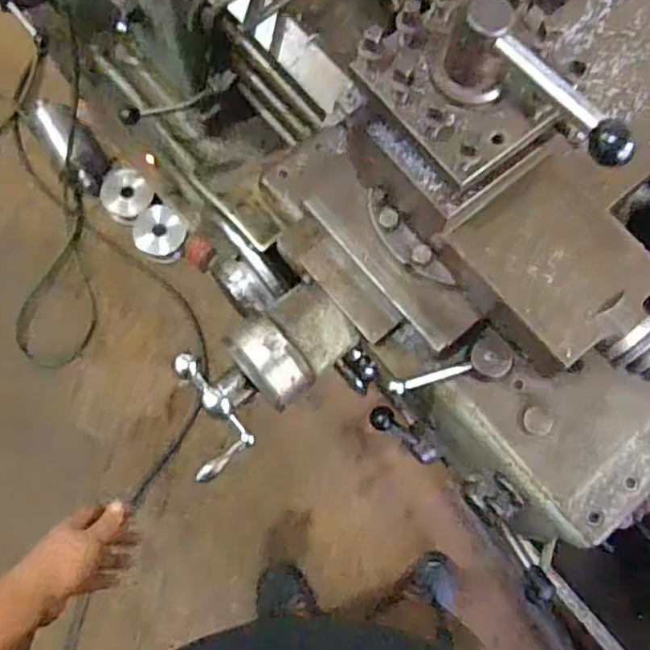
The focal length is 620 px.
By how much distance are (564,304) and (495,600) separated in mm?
1002

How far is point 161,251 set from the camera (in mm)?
1511

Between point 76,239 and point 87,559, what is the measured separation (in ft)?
3.592

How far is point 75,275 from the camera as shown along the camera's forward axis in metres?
1.511

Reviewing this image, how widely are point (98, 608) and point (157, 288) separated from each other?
27.90 inches

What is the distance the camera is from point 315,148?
0.725 m

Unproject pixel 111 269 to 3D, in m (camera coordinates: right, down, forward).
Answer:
(-0.516, -0.132, 1.521)

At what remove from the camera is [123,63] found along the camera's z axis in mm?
1174

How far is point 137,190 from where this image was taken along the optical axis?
1.480 m

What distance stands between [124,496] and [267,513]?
31.5 cm

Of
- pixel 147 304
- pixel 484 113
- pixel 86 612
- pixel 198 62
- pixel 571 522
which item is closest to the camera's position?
pixel 484 113

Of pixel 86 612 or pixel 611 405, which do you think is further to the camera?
pixel 86 612

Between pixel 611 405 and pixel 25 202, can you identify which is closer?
pixel 611 405

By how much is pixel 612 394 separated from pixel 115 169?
1.242m

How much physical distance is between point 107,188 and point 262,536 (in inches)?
34.95

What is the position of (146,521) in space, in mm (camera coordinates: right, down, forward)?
(-387, 430, 1356)

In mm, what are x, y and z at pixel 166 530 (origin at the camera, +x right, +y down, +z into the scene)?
(-342, 447, 1347)

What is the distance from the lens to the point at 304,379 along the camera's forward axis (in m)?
0.646

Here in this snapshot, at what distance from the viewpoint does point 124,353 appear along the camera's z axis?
145.8 centimetres

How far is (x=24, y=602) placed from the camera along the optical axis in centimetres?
53.2

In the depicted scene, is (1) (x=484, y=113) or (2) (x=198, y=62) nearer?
(1) (x=484, y=113)

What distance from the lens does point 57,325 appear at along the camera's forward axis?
1.481 metres

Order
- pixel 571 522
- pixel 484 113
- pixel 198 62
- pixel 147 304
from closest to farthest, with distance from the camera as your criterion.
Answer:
pixel 484 113
pixel 571 522
pixel 198 62
pixel 147 304
